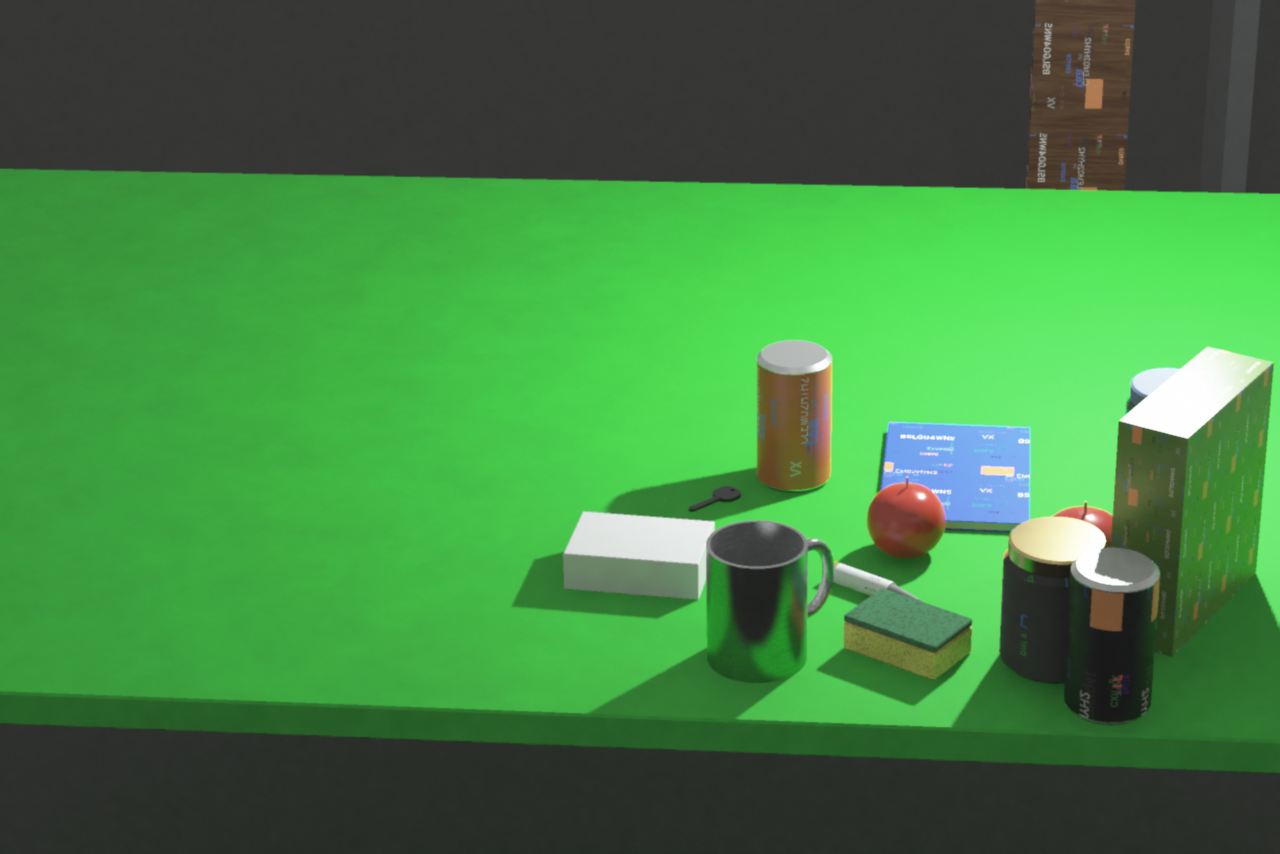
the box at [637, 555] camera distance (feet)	8
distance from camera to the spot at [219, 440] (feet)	9
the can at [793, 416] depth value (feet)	8
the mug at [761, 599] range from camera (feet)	7
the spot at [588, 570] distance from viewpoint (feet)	8
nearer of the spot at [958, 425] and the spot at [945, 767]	spot at [958, 425]
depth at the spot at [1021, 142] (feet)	18
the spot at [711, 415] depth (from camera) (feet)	9
